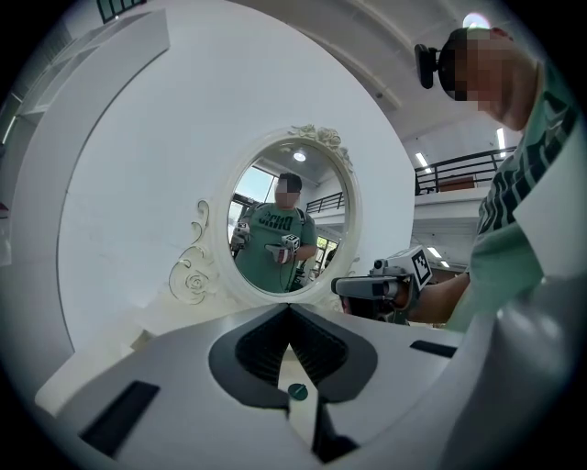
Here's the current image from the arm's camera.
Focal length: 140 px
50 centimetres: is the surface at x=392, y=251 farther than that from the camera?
yes
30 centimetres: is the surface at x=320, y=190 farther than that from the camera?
yes
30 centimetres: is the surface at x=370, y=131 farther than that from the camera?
yes
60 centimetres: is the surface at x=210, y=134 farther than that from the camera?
no
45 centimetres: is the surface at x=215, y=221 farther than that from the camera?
no
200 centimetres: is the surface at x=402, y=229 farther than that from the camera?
no
